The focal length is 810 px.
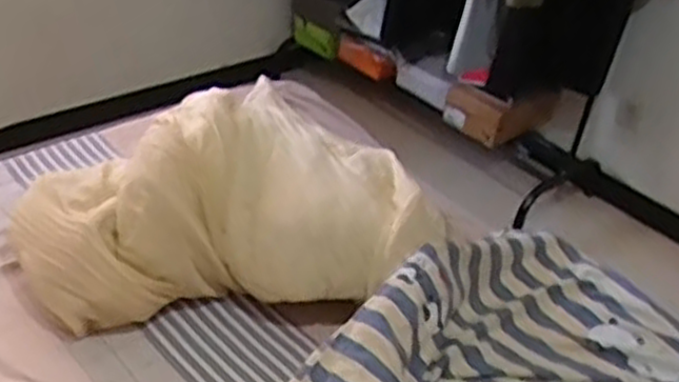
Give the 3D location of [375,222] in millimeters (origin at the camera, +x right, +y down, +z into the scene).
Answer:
(63, 55, 1424)

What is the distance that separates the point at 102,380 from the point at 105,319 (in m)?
0.10

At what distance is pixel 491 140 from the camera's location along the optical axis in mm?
2492

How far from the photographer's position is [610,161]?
2.47m

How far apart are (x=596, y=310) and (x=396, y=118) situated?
1382mm

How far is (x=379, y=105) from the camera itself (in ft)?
9.23

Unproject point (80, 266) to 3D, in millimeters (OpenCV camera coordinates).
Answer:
(-426, 125, 1327)

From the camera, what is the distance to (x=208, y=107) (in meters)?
1.52

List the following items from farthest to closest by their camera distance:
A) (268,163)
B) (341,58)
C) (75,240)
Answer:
(341,58)
(268,163)
(75,240)

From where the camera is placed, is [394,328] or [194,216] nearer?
[394,328]

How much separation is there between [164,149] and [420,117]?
56.64 inches

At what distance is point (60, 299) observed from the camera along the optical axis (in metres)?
1.34

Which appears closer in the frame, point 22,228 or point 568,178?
point 22,228

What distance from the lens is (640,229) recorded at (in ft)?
7.64

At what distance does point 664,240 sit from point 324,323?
1225 millimetres

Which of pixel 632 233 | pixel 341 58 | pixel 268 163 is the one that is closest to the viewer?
pixel 268 163

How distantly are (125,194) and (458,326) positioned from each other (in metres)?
0.63

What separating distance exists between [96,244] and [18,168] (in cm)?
56.1

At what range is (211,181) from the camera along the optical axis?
56.53 inches

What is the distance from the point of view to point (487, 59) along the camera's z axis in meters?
2.39

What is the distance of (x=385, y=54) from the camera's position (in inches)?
103.87

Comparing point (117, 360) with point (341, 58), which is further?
point (341, 58)

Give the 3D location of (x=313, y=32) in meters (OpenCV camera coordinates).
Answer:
(-0.092, -0.554, 2.841)
